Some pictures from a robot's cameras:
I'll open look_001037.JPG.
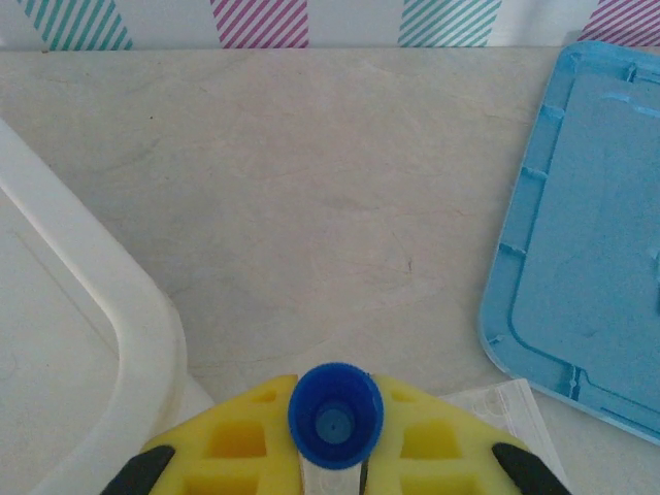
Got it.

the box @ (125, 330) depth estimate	3.7 inches
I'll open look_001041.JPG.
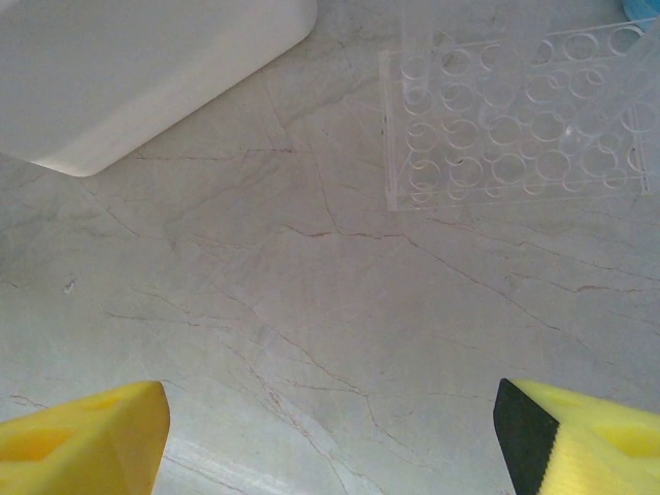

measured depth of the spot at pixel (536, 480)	3.0 inches
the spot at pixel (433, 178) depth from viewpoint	8.7 inches
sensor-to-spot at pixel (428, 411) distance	8.0 inches
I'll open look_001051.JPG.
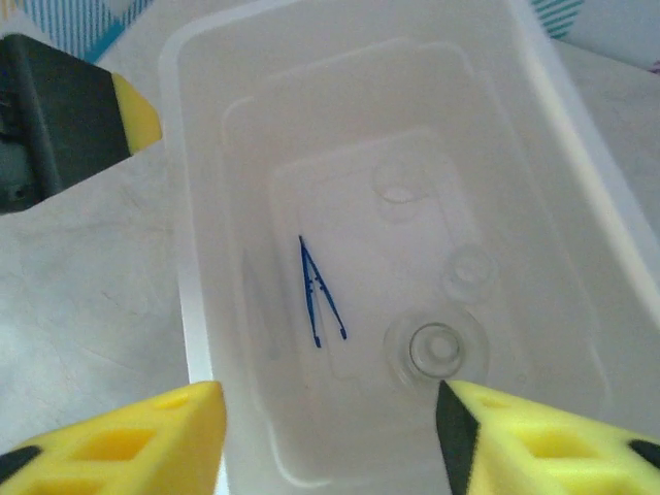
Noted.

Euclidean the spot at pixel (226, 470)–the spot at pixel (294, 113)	11.2 inches
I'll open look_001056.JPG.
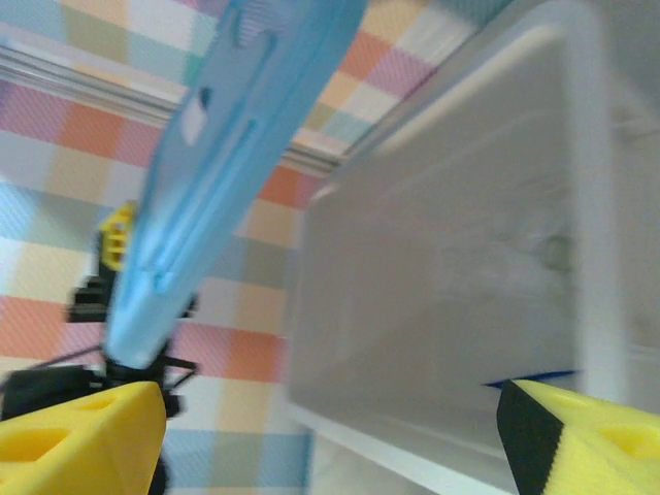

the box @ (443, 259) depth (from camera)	19.2 inches
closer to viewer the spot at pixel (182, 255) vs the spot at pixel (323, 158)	The spot at pixel (182, 255)
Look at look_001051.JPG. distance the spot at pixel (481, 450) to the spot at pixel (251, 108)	12.9 inches
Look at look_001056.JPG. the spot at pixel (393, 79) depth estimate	25.0 inches
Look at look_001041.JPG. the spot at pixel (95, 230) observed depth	9.9 inches
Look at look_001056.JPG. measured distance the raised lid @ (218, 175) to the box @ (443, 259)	14.3 inches
